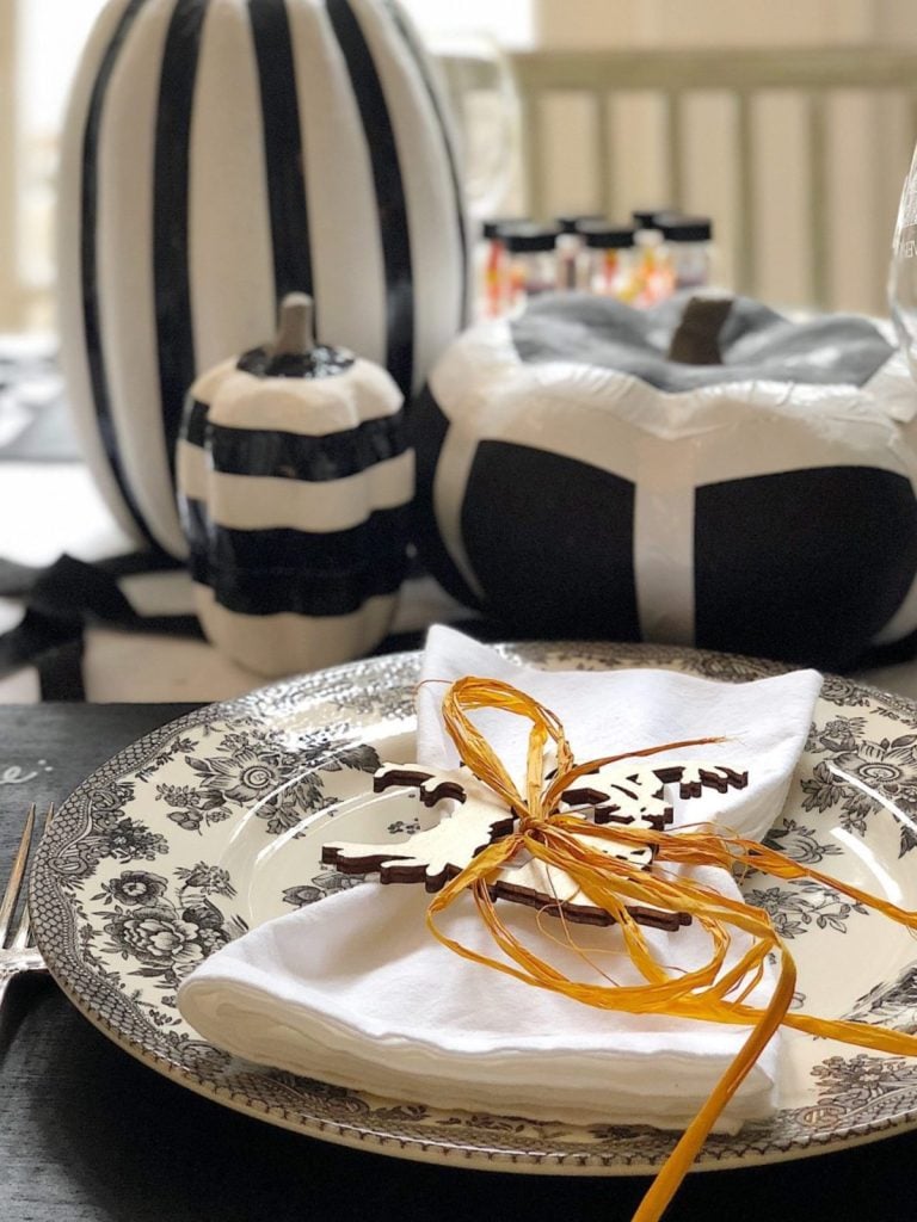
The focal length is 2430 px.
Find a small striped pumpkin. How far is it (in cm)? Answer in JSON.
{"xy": [296, 500], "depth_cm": 90.2}
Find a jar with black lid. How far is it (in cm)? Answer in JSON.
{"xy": [494, 266], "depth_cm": 133.2}
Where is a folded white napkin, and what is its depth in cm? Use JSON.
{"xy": [481, 1014], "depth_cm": 65.1}
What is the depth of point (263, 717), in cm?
81.9
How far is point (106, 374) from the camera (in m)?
1.012
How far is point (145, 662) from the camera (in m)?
0.977
